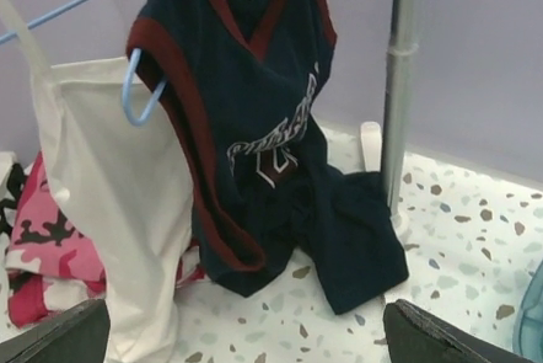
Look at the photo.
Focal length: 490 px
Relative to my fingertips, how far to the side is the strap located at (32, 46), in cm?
14.1 cm left

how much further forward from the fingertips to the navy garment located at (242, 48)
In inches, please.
9.9 in

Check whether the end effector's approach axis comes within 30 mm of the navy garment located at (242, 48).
no

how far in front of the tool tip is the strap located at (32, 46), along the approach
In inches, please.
8.8 in

